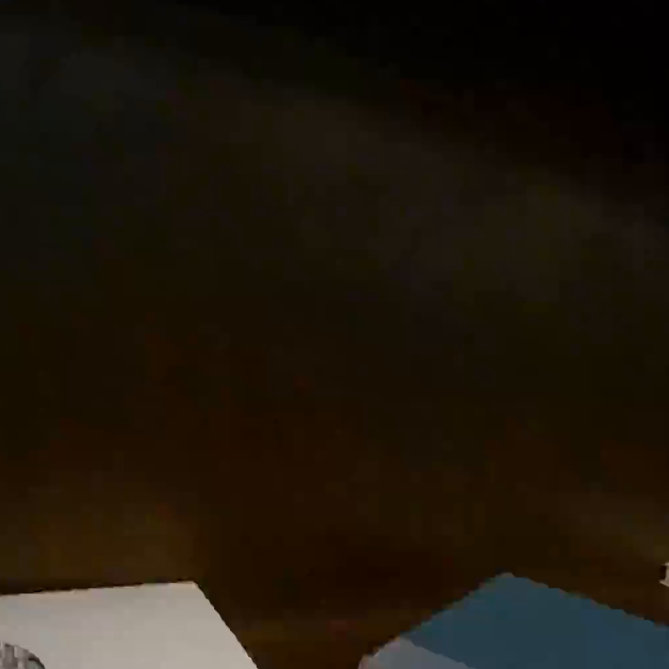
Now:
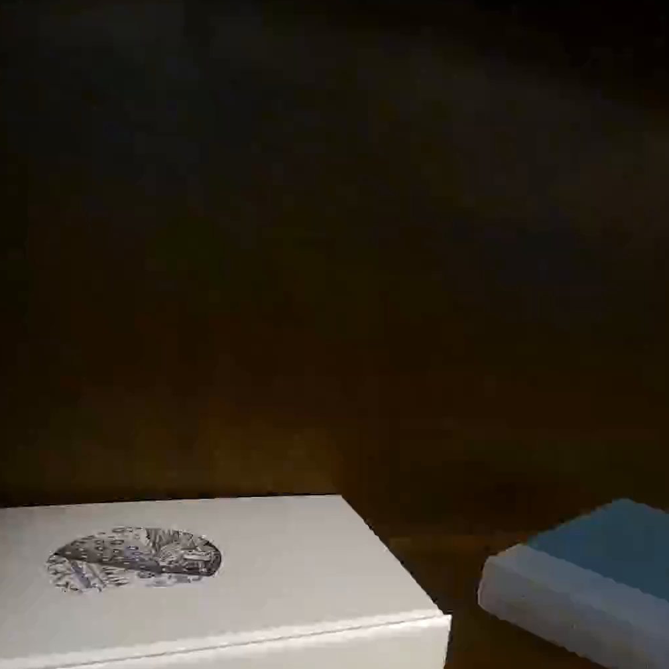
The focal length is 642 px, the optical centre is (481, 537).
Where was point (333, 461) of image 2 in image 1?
[182, 542]
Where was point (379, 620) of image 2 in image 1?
out of view
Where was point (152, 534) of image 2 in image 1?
out of view
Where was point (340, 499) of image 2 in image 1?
[191, 587]
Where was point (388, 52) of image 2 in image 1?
[253, 93]
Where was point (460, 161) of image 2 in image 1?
[330, 216]
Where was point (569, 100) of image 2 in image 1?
[449, 156]
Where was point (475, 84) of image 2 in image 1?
[349, 134]
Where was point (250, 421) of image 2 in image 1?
[87, 502]
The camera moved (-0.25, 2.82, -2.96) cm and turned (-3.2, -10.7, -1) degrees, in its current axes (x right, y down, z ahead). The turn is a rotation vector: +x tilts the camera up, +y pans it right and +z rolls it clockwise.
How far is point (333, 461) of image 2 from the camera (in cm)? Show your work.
In image 1: (182, 542)
Lens distortion: too large to triangulate
Depth by eye ≈ 38.7 cm
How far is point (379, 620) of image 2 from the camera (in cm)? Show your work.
In image 1: out of view, so can't triangulate
Depth by eye ≈ 26.0 cm
